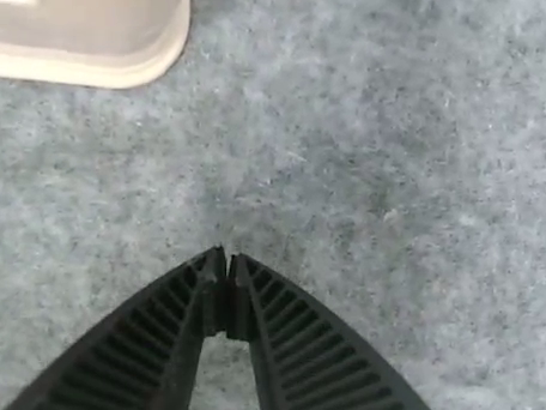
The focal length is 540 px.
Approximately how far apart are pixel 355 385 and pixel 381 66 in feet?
0.301

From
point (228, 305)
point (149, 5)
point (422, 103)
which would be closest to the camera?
point (149, 5)

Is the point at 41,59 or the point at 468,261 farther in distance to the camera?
the point at 468,261

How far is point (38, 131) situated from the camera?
0.130 metres

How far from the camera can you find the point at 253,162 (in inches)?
5.60

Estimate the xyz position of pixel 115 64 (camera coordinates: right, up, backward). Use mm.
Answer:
(-38, 34, -130)

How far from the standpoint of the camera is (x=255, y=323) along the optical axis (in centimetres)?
10.7

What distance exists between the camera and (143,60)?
131 mm

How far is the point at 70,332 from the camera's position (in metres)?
0.133

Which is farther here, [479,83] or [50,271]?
[479,83]

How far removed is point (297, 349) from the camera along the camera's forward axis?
0.098 meters

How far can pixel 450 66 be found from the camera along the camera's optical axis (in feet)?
0.508

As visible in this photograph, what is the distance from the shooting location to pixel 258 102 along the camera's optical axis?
5.59 inches

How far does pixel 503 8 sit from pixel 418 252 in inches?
2.94

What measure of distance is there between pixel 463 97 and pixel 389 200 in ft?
0.122

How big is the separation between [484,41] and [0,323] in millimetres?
149

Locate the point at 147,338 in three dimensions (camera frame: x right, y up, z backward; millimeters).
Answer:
(-22, -23, -96)

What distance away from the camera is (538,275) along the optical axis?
0.165 meters

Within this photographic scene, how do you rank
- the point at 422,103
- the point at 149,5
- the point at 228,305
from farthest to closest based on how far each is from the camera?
the point at 422,103
the point at 228,305
the point at 149,5

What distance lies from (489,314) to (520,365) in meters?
0.018

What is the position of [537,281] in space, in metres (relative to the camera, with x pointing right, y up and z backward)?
(0.077, -0.022, -0.165)

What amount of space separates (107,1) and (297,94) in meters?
0.069
